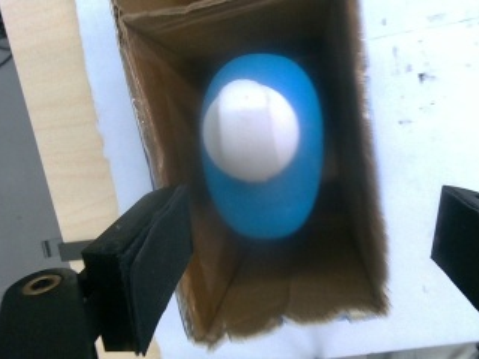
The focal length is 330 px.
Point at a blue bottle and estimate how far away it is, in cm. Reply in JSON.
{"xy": [262, 147], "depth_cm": 10.5}
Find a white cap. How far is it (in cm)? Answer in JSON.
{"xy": [250, 130], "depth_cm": 10.2}
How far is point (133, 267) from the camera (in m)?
0.065
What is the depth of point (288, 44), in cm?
21.4
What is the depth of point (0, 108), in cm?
105.0
